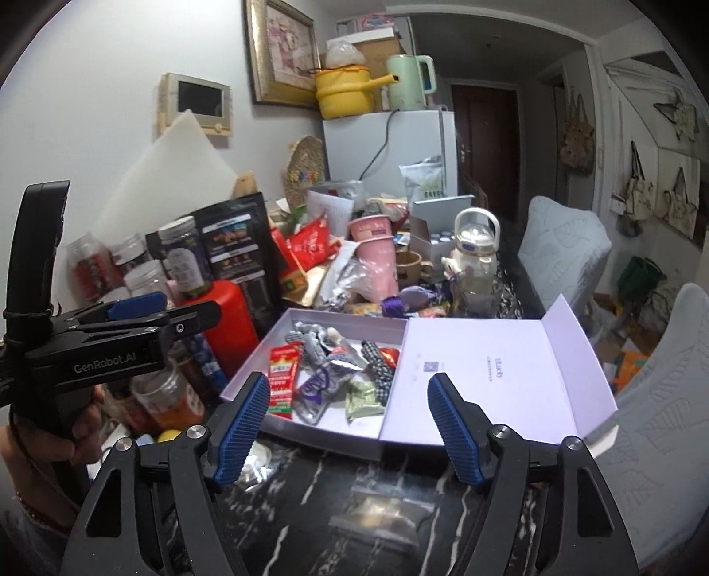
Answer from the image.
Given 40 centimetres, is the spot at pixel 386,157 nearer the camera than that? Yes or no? no
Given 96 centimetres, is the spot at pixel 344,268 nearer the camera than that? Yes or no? yes
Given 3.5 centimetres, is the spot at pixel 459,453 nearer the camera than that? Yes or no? no
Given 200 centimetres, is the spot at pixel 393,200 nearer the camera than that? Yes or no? yes
